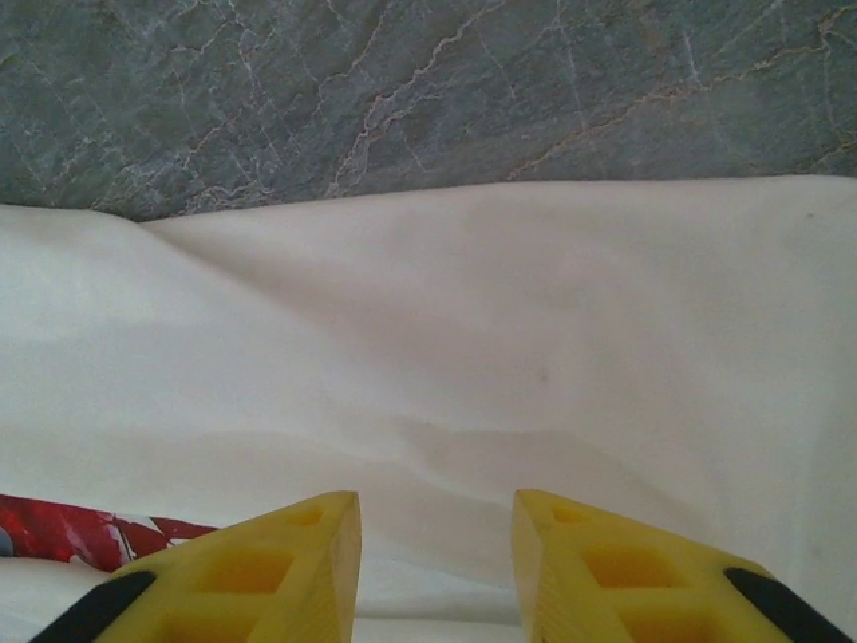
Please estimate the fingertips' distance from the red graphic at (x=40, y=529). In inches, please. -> 6.5
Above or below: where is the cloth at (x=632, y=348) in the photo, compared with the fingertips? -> above
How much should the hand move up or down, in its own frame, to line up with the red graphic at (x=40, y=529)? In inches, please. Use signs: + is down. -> 2.8
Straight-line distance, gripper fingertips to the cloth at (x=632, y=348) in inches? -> 2.5
